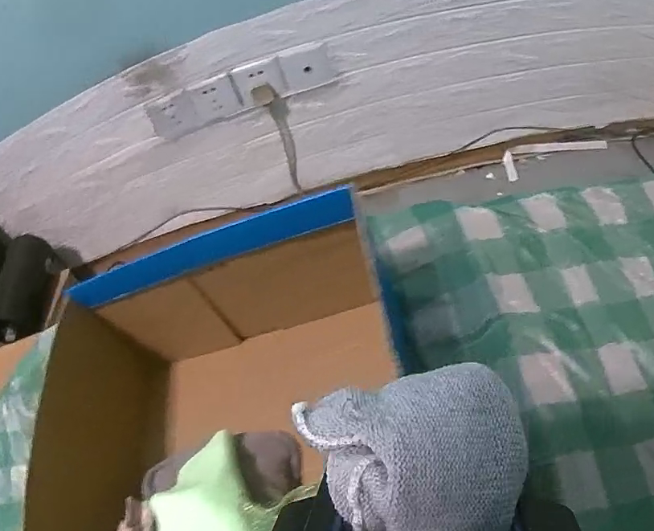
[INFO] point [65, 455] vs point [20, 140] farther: point [20, 140]
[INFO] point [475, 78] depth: 82.7 cm
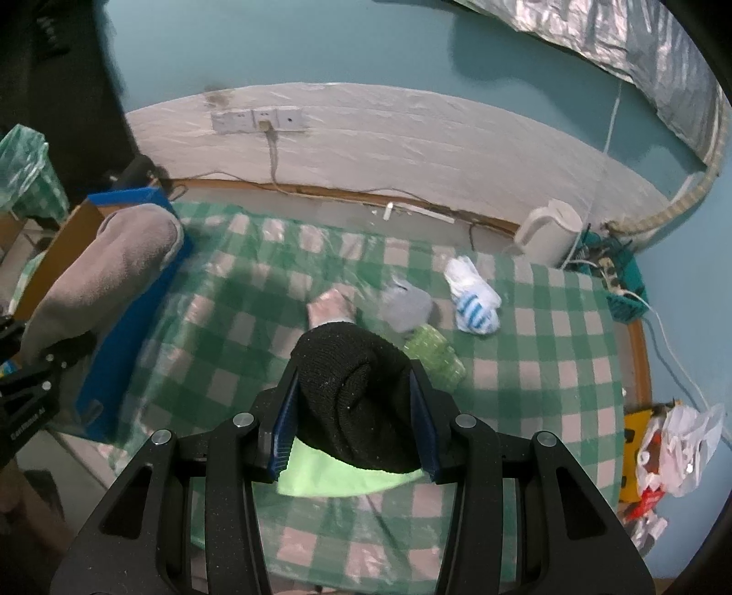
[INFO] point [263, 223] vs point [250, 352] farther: point [263, 223]
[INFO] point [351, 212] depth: 91.2 cm
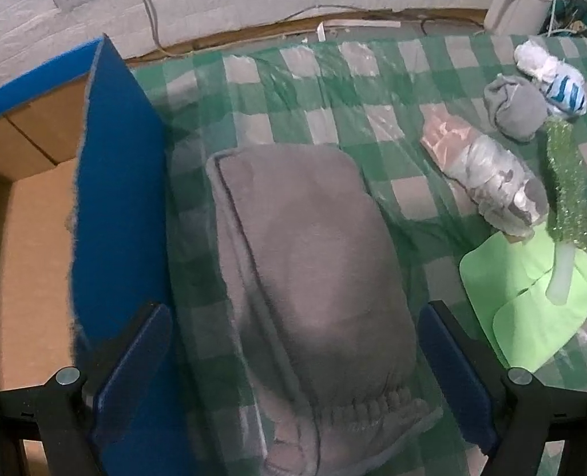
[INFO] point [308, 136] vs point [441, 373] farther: point [308, 136]
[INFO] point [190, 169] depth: 25.3 cm
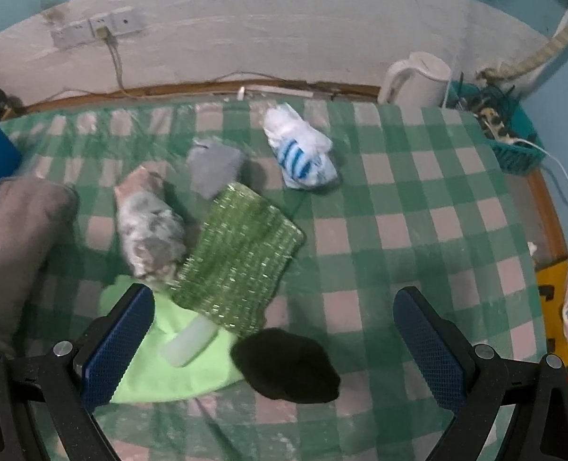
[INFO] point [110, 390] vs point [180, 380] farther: point [180, 380]
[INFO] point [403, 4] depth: 54.6 cm
